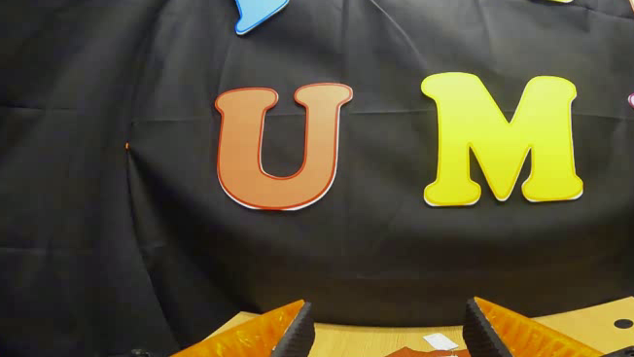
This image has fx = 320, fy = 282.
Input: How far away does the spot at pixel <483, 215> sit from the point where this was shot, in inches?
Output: About 20.3 in
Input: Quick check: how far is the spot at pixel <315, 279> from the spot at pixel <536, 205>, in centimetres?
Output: About 48.3 cm
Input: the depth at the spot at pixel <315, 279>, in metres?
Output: About 0.626 m
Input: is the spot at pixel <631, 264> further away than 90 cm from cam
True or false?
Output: False
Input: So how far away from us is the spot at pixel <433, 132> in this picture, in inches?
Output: About 21.8 in
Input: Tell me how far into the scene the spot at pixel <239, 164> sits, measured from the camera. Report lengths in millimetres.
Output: About 661 mm
